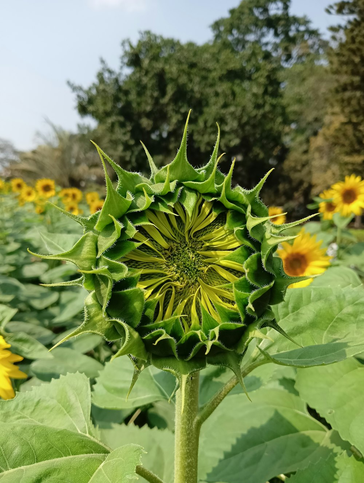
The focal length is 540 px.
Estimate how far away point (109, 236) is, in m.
0.28
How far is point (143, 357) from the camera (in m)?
0.27
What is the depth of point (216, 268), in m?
0.29
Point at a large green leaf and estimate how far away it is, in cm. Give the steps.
Location: (122, 382)
Opposite edges: (94, 388), (174, 384)
Apparent size = √((174 - 94)² + (388 - 384)²) = 80 px
Physical size ≈ 5.5 cm
Depth = focal length · physical size / apparent size = 540 · 5.5 / 80 = 37.1 cm
